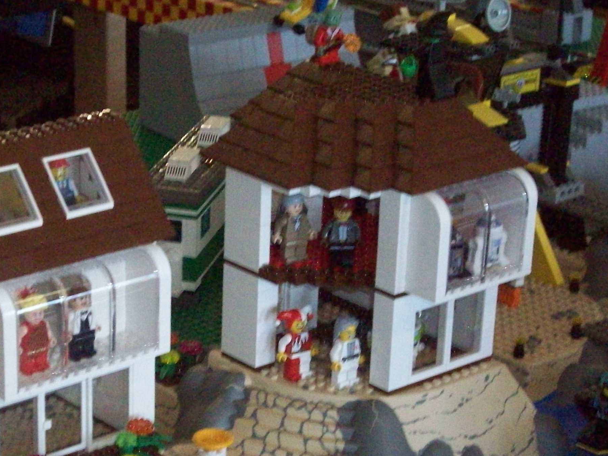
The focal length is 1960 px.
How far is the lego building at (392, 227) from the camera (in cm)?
115.4
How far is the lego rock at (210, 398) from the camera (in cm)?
116.9
